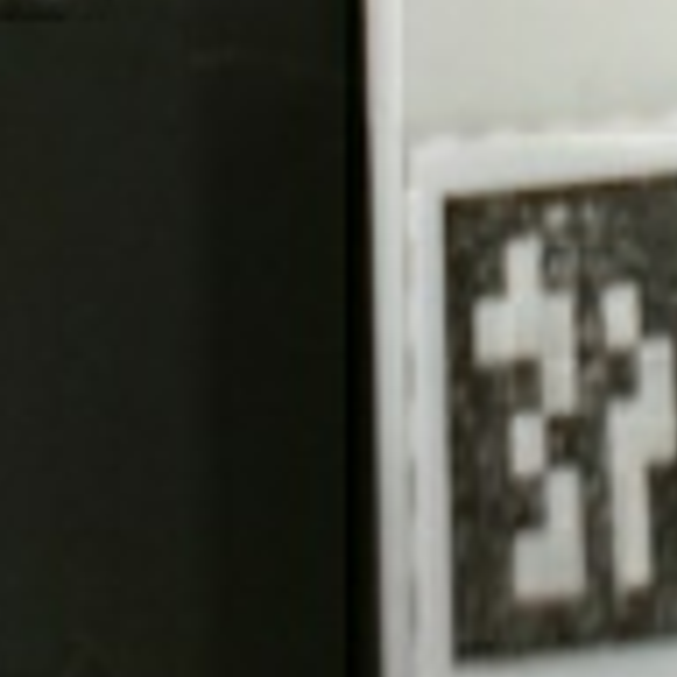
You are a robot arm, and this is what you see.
### What depth would a depth sensor at the camera report for the surface at column 567, row 617? Report lengths in centimetres. No need to be exact. Answer in JSON.
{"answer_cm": 8}

### What depth would a depth sensor at the camera report for the surface at column 66, row 645? Report lengths in centimetres. No need to be exact. Answer in JSON.
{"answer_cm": 11}

### What depth would a depth sensor at the camera report for the surface at column 250, row 342? Report lengths in centimetres. No need to be exact. Answer in JSON.
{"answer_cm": 12}

### What depth would a depth sensor at the camera report for the surface at column 483, row 504? Report lengths in centimetres. No need to be exact. Answer in JSON.
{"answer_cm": 8}

### What depth would a depth sensor at the camera report for the surface at column 334, row 313? Report lengths in centimetres. No need to be exact. Answer in JSON.
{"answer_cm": 12}

### What depth would a depth sensor at the camera report for the surface at column 595, row 81? Report lengths in centimetres. No need to be exact. Answer in JSON.
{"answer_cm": 8}

### Checking: how far is the surface at column 447, row 666 from my camera right now? Report lengths in centimetres. No need to be exact. Answer in JSON.
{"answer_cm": 8}

### What is the true 3D distance from the surface at column 595, row 81 to the surface at column 250, row 342? Report lengths in centimetres. No need to be exact. Answer in JSON.
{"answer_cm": 4}

